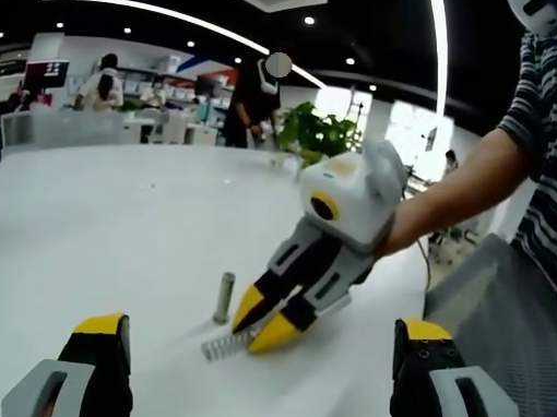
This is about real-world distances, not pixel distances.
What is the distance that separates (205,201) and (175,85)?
5095 mm

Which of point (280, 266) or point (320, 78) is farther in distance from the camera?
point (320, 78)

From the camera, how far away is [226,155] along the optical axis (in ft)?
3.59

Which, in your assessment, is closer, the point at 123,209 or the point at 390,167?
the point at 390,167

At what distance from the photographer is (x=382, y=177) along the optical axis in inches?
5.61

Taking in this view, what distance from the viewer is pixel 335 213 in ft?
0.53

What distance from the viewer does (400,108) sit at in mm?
3764

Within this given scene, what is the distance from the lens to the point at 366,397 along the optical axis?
0.15 meters

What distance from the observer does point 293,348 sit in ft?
0.64

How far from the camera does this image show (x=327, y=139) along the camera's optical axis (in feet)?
2.82

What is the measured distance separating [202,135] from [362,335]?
325.4cm

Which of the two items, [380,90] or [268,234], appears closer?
[268,234]

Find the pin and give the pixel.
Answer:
(225, 297)

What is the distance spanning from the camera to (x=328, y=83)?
15.010ft

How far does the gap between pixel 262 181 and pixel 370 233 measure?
0.64 meters

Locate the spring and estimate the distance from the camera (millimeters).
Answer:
(220, 347), 174 millimeters

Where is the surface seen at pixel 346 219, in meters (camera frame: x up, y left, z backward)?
(-0.008, -0.049, -0.161)

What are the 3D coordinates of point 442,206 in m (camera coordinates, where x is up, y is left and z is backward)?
(0.003, -0.184, -0.211)

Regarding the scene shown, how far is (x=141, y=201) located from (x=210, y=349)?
352mm
